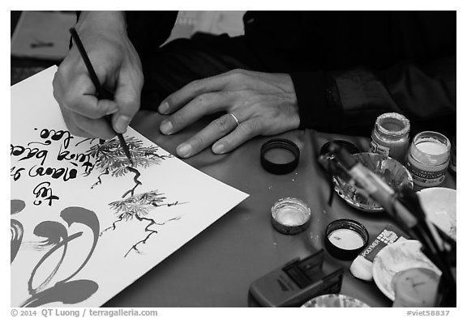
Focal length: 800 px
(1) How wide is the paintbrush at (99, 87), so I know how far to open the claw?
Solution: 0.9 cm.
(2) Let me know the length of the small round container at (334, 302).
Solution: 7.4 cm.
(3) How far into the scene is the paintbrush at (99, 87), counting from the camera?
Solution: 105.2 cm.
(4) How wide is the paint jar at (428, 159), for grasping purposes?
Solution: 5.3 cm.
